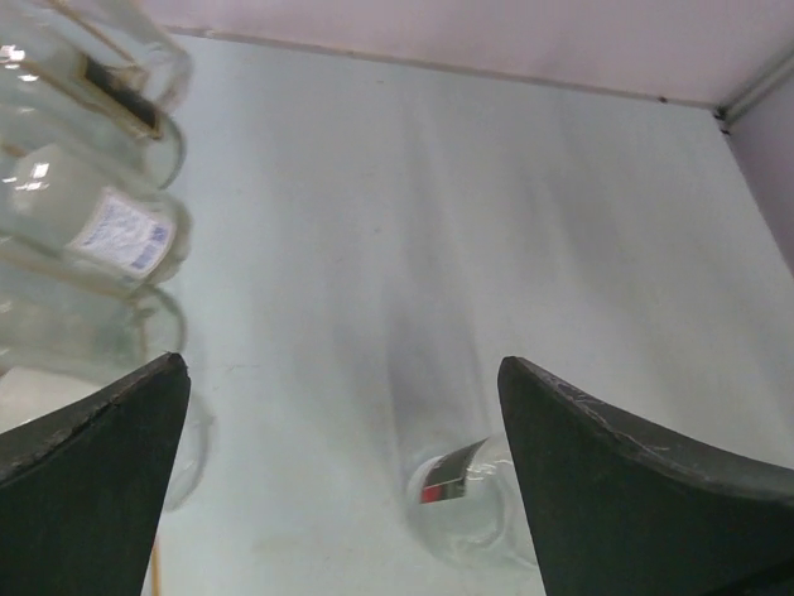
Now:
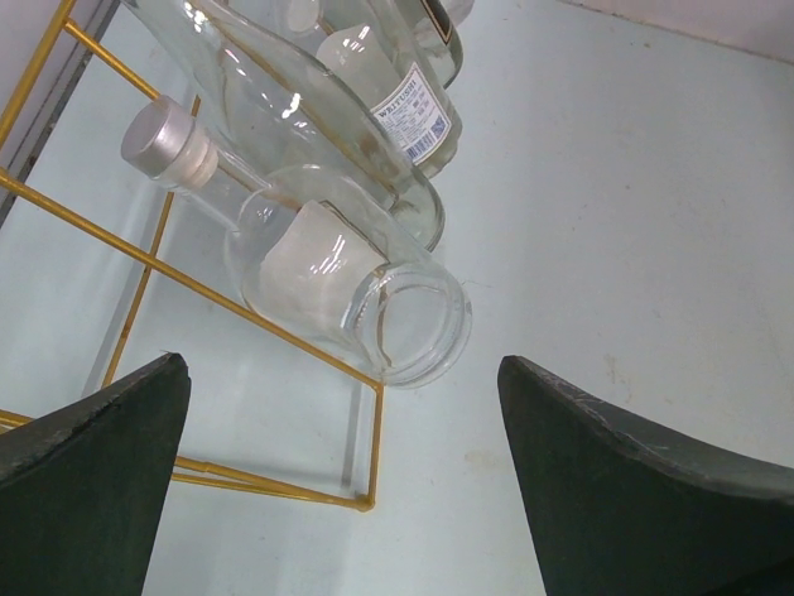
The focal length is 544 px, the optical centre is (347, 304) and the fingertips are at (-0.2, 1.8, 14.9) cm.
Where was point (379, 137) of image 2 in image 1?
[90, 267]
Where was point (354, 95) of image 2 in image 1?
[42, 247]
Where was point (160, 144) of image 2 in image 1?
out of view
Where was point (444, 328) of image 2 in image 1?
[192, 444]
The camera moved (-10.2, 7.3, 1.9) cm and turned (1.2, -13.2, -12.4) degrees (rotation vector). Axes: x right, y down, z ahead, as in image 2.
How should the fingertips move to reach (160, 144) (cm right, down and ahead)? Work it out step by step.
In image 1: out of view, so can't triangulate
Depth by eye ≈ 22.1 cm
Right of the camera = (x − centre x) × depth ÷ focal length = (160 − 347) × 22.1 ÷ 544 = -7.6 cm
Down from the camera = (y − centre y) × depth ÷ focal length = (144 − 304) × 22.1 ÷ 544 = -6.5 cm
Offset = (right, down, depth) − fingertips = (-7.6, -6.5, 22.1) − (-0.2, 1.8, 14.9) = (-7.4, -8.3, 7.2) cm
Between the fingers? no
